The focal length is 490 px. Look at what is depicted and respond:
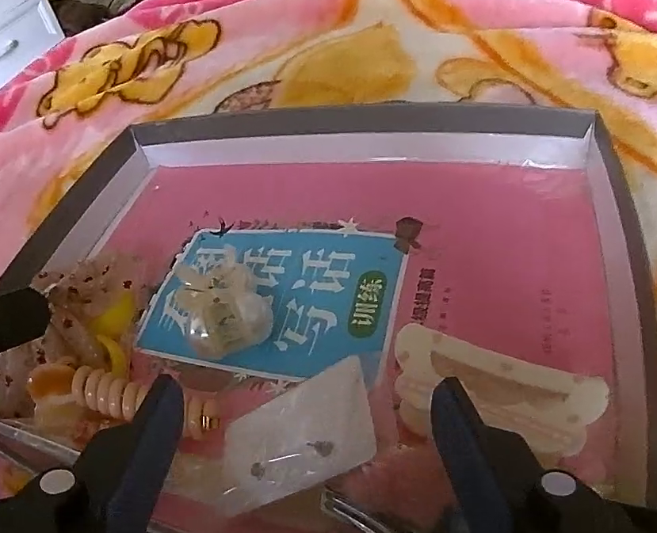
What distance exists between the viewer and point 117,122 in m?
0.41

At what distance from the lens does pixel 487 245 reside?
0.732 ft

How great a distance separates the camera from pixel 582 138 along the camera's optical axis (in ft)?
0.76

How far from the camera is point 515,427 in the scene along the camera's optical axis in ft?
0.45

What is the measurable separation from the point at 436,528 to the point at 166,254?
0.21m

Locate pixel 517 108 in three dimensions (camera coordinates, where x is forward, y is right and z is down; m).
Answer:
(0.237, 0.102, -0.084)

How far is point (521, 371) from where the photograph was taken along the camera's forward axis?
148mm

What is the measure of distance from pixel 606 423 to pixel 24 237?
378mm

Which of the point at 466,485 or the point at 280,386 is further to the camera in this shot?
the point at 280,386

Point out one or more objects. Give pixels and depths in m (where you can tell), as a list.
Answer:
- clear earring card (312, 442)
- pearl flower clip (225, 311): 0.196 m
- grey box lid (621, 188): 0.187 m
- peach spiral hair tie (106, 390)

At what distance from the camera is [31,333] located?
148mm

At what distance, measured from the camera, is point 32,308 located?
0.15m

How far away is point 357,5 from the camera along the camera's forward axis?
444mm

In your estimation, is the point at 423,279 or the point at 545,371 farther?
the point at 423,279

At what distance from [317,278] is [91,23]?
63.44 inches

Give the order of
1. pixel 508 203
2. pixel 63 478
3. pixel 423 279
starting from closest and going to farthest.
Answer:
1. pixel 63 478
2. pixel 423 279
3. pixel 508 203

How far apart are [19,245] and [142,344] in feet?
0.58

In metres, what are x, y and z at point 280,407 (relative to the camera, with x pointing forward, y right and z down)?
(0.164, -0.017, 0.049)
